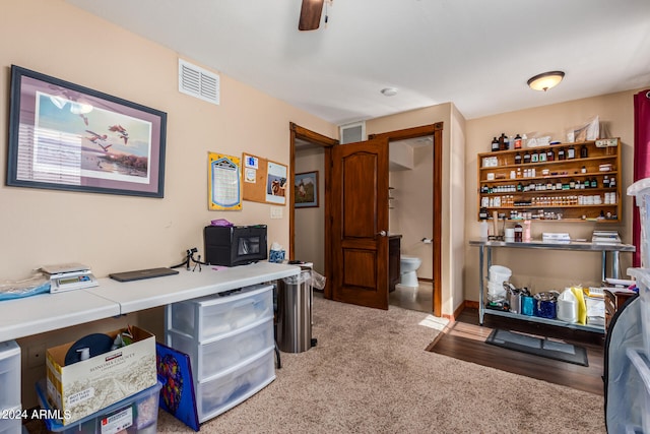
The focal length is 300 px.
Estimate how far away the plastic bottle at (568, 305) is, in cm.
286.5
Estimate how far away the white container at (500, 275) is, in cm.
337.9
